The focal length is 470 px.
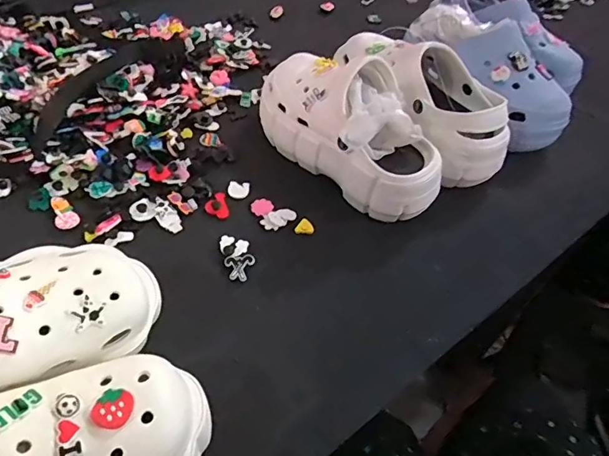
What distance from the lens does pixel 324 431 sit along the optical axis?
42.9 cm

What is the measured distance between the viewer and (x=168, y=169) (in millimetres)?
543

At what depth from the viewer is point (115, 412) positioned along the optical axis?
30.4 centimetres

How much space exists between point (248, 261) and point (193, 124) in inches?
9.22

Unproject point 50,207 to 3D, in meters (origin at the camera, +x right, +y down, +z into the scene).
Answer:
(-0.273, -0.023, 0.503)

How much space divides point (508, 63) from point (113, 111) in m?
0.50

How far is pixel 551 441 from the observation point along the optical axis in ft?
1.75

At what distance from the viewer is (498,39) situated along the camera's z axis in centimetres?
60.0

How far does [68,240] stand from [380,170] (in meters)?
0.33

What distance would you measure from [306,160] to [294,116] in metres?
0.05

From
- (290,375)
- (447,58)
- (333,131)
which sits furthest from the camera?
(447,58)

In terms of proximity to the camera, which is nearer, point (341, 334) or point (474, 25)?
point (341, 334)

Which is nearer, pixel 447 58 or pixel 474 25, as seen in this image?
pixel 447 58

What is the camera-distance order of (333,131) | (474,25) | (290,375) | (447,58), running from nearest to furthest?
1. (290,375)
2. (333,131)
3. (447,58)
4. (474,25)

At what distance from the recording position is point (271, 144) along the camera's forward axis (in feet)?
1.96

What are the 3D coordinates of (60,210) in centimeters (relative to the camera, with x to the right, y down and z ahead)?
(-26.3, -1.9, 50.2)

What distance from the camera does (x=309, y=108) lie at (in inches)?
20.67

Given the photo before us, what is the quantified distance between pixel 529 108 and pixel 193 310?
46.7 cm

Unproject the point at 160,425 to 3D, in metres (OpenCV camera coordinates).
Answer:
(-0.097, 0.133, 0.313)

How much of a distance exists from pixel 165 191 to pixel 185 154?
0.206 feet

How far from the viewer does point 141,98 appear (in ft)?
2.02

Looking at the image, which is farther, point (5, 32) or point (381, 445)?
point (5, 32)

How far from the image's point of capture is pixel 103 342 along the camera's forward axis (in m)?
0.35
